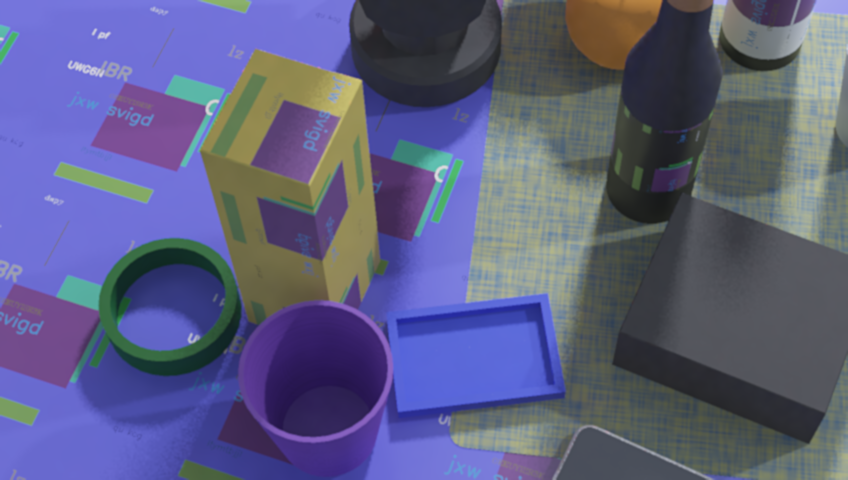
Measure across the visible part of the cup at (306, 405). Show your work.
Actual span ≈ 10.2 cm
Endpoints: (292, 462), (333, 302)
Span in pixels = √((333 − 292)² + (462 − 302)²) = 165 px
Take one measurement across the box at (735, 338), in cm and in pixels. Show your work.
Actual span ≈ 12.2 cm
Endpoints: (710, 403), (780, 229)
Span in pixels = √((780 − 710)² + (403 − 229)²) = 188 px
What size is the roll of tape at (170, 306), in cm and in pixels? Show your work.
Actual span ≈ 9.0 cm
Endpoints: (104, 329), (236, 285)
Span in pixels = √((236 − 104)² + (329 − 285)²) = 139 px
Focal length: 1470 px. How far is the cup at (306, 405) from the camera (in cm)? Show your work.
Depth = focal length × actual span ÷ span in pixels = 1470 × 10.2 ÷ 165 = 90.9 cm
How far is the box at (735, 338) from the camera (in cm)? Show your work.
Depth = focal length × actual span ÷ span in pixels = 1470 × 12.2 ÷ 188 = 95.4 cm
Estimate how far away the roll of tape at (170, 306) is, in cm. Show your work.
Depth = focal length × actual span ÷ span in pixels = 1470 × 9.0 ÷ 139 = 95.2 cm
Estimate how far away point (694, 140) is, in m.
0.929
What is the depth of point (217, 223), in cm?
102.1
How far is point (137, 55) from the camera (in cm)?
109.4
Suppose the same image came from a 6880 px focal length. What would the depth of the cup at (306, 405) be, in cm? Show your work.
Depth = focal length × actual span ÷ span in pixels = 6880 × 10.2 ÷ 165 = 425.3 cm
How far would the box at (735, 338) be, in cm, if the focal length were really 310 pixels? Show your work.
Depth = focal length × actual span ÷ span in pixels = 310 × 12.2 ÷ 188 = 20.1 cm
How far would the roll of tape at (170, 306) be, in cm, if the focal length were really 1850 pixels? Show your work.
Depth = focal length × actual span ÷ span in pixels = 1850 × 9.0 ÷ 139 = 119.8 cm
